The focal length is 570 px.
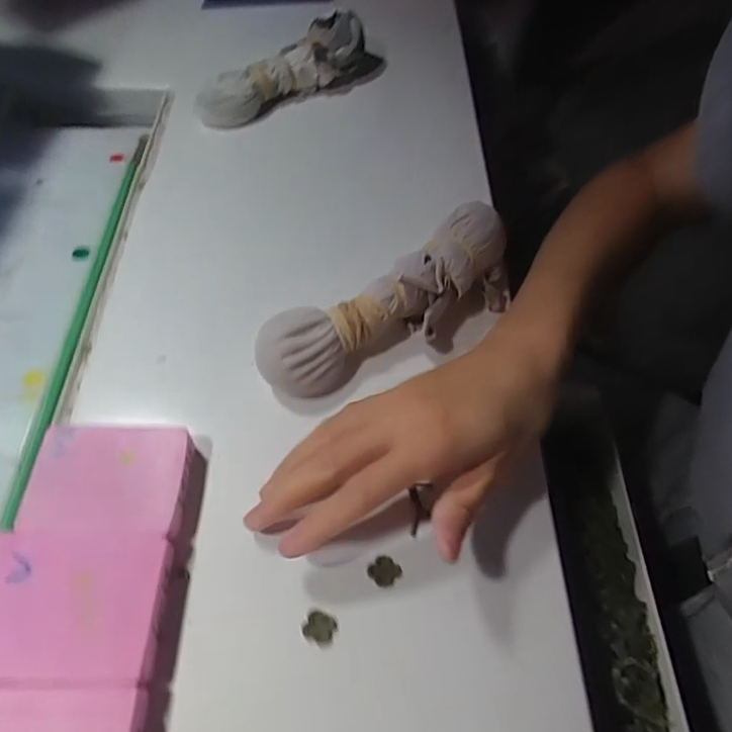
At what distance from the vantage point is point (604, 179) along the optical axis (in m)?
0.375

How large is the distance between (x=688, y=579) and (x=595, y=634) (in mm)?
96

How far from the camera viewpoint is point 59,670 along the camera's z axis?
0.222 metres

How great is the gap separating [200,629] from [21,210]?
29.6 cm

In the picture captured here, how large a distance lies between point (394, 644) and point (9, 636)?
0.159m

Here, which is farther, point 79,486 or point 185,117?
point 185,117

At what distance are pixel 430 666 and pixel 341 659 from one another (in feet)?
0.130

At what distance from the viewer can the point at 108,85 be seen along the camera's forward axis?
0.478m

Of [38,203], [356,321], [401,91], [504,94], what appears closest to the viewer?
[356,321]

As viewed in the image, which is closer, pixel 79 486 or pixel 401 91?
pixel 79 486

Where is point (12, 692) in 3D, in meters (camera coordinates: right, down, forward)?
(-0.136, 0.125, 0.217)

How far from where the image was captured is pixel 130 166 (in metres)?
0.408

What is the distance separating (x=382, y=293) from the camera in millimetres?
317

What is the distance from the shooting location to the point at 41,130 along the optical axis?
17.09 inches

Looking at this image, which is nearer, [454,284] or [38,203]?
[454,284]

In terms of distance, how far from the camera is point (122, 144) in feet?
1.357

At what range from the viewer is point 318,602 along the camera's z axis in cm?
25.8

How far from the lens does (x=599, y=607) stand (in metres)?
0.306

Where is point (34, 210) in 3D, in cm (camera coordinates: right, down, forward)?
(-22.0, -10.3, 37.7)

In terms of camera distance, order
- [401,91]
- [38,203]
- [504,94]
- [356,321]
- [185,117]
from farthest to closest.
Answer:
1. [504,94]
2. [401,91]
3. [185,117]
4. [38,203]
5. [356,321]

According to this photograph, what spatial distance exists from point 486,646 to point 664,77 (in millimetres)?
801

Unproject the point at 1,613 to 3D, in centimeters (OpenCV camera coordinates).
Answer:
(-14.9, 10.1, 23.2)

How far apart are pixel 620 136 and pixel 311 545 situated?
29.63 inches
